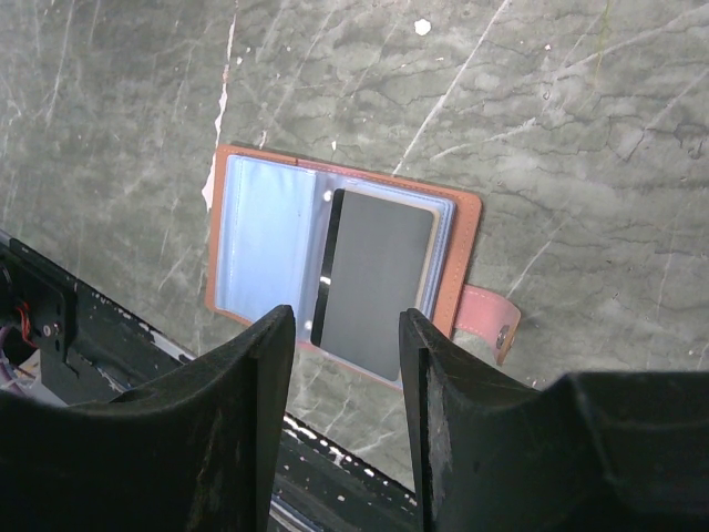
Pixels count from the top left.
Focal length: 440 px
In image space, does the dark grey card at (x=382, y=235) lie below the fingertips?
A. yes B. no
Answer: B. no
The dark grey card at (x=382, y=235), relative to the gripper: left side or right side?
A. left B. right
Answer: B. right
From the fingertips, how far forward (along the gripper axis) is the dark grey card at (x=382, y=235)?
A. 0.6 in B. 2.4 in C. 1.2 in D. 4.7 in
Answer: B. 2.4 in
